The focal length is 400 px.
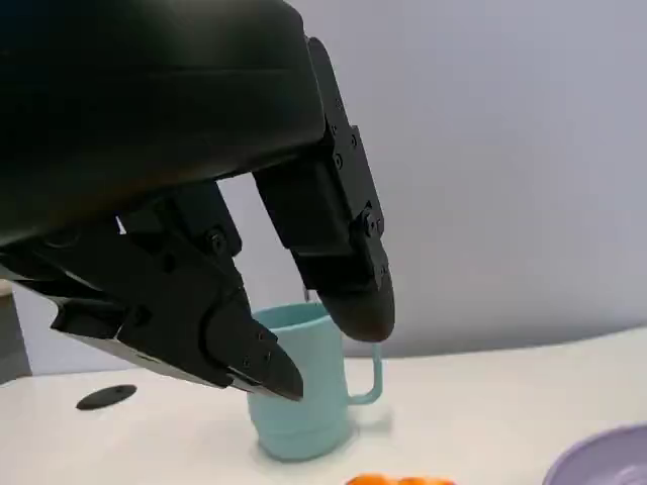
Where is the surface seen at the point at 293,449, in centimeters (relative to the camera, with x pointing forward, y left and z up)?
(27.5, 2.4, -14.3)

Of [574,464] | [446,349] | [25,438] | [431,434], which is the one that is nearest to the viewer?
[574,464]

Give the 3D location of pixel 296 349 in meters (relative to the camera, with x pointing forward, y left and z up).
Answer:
(0.271, 0.022, -0.072)

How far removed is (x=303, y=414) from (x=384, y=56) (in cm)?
36.9

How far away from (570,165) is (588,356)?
0.657ft

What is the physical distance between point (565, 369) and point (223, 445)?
1.028 feet

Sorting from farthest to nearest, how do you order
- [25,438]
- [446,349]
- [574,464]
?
1. [446,349]
2. [25,438]
3. [574,464]

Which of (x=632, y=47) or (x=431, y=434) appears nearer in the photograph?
(x=431, y=434)

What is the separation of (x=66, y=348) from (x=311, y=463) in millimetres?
468

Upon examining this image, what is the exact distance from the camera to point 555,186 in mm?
430

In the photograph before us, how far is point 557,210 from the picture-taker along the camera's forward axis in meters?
0.434

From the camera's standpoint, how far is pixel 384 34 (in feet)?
1.404

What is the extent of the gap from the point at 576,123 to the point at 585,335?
238mm

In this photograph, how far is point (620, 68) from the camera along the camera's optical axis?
0.401m

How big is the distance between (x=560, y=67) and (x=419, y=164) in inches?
6.80

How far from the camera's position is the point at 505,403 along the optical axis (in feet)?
1.058

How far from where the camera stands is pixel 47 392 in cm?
49.9

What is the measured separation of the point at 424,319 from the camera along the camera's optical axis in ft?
1.570

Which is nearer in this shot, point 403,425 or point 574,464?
point 574,464

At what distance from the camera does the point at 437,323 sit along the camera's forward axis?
0.477m

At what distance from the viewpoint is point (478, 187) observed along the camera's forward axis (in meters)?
0.443

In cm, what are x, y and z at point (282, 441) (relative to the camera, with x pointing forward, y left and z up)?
(27.4, 3.2, -13.7)

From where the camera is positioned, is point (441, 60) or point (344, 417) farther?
point (441, 60)
